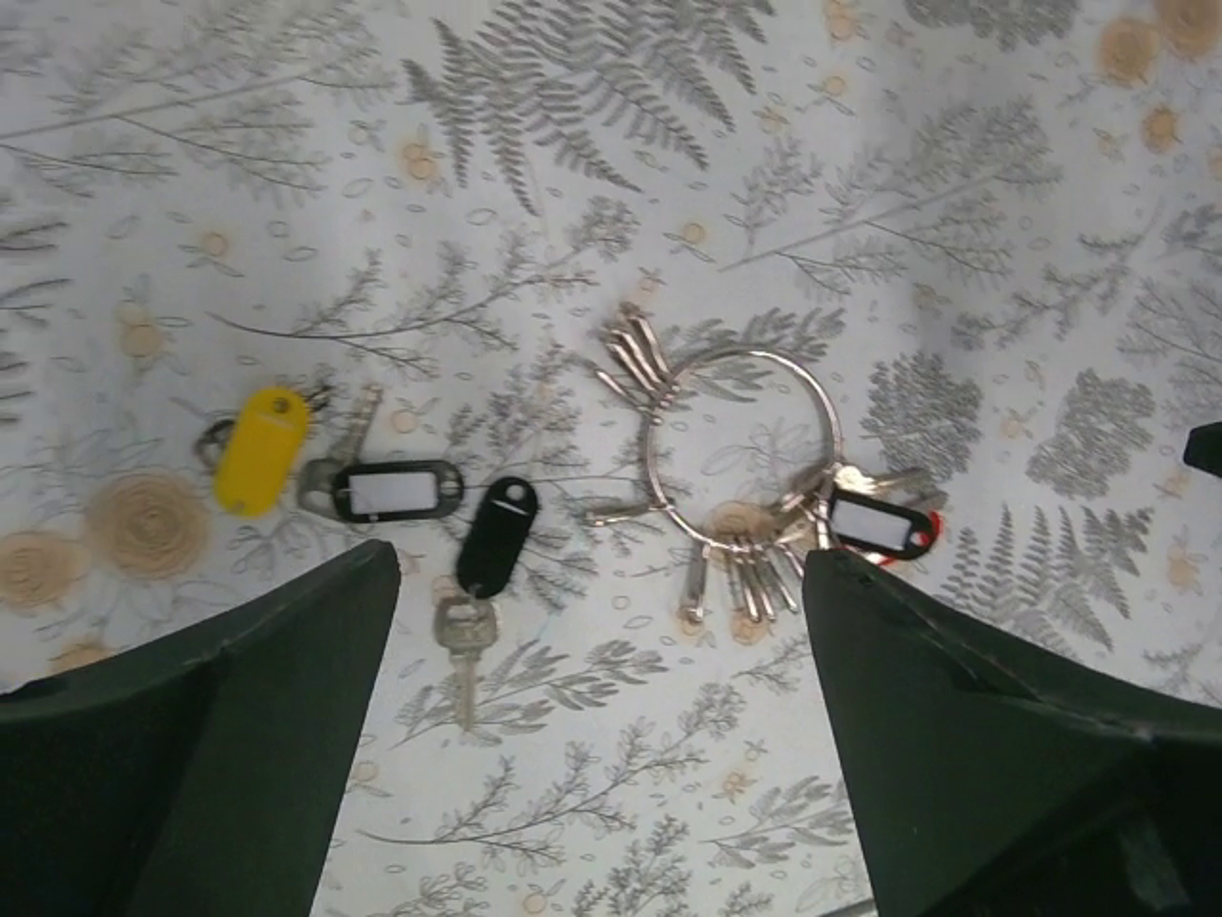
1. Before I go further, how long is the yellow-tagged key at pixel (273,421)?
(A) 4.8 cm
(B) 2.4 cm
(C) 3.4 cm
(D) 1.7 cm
(A) 4.8 cm
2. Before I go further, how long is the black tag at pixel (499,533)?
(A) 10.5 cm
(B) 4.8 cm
(B) 4.8 cm
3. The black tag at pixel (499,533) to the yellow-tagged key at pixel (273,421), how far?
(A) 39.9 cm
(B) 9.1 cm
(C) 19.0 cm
(B) 9.1 cm
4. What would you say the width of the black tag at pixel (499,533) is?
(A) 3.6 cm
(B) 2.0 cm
(B) 2.0 cm
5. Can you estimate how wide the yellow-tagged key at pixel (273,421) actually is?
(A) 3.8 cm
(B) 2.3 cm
(B) 2.3 cm
